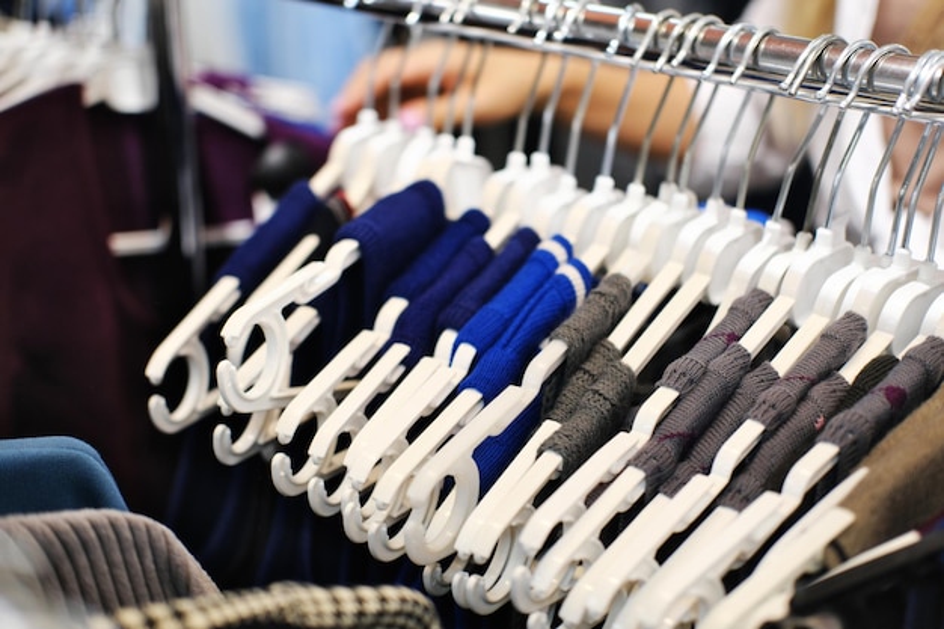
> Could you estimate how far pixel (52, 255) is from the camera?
The distance between the lens and pixel (52, 255) is 772 millimetres.
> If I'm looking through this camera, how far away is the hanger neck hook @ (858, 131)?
In camera coordinates, the hanger neck hook @ (858, 131) has a depth of 620 millimetres.
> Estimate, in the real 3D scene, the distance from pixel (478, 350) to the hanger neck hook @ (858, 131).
The estimated distance from the hanger neck hook @ (858, 131) to pixel (478, 350) is 187 millimetres.
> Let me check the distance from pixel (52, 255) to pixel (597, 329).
The segment joining pixel (52, 255) and pixel (597, 329) has a length of 319 millimetres.
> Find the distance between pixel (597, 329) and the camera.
The camera's distance to pixel (597, 329) comes out to 615 millimetres.
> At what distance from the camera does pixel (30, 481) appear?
In camera coordinates, pixel (30, 481) has a depth of 561 millimetres.
